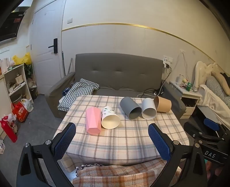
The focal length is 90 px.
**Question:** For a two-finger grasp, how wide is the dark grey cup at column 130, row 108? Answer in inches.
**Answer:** 2.7 inches

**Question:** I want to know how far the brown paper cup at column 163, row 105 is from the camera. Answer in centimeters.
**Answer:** 39.8 centimeters

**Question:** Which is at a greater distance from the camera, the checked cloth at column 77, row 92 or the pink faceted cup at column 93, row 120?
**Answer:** the checked cloth

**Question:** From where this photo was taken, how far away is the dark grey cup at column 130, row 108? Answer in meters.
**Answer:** 0.369 meters

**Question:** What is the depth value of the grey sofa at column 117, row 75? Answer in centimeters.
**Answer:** 105.5 centimeters

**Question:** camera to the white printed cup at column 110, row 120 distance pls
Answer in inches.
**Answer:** 13.7 inches

